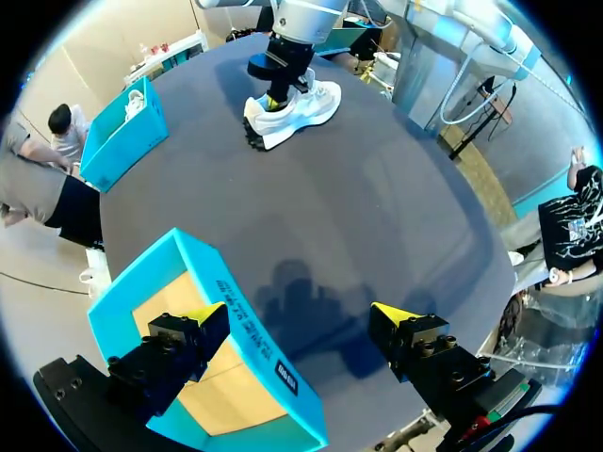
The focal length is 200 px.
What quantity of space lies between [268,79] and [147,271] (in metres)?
0.39

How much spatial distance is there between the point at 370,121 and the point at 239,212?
41.2 centimetres

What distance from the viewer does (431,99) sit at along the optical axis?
578mm

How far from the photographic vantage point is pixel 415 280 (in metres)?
0.35

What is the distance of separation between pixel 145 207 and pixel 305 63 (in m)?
0.49

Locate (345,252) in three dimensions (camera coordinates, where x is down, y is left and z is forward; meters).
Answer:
(0.042, -0.085, 0.364)

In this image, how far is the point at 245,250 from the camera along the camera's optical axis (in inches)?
14.40

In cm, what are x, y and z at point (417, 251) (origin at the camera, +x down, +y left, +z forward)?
(4.5, -24.7, 36.3)

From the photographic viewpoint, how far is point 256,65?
251 mm

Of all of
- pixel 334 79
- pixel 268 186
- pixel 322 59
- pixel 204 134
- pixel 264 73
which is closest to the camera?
pixel 264 73

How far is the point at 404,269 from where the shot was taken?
35.3 cm

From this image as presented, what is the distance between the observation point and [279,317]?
332 mm

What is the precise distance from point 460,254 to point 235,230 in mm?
513

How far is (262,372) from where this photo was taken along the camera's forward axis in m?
0.19

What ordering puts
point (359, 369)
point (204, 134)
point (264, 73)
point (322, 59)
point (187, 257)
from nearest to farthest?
point (187, 257), point (264, 73), point (359, 369), point (204, 134), point (322, 59)

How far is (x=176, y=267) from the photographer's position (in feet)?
1.01

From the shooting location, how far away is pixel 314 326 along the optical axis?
32.7 cm

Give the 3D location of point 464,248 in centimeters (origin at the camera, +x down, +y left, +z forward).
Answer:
(4.3, -40.5, 36.3)

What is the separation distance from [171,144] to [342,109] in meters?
0.50

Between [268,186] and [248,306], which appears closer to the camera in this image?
[248,306]

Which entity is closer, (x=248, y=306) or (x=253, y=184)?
(x=248, y=306)

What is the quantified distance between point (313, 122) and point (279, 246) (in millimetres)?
307

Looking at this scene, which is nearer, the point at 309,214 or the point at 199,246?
the point at 199,246
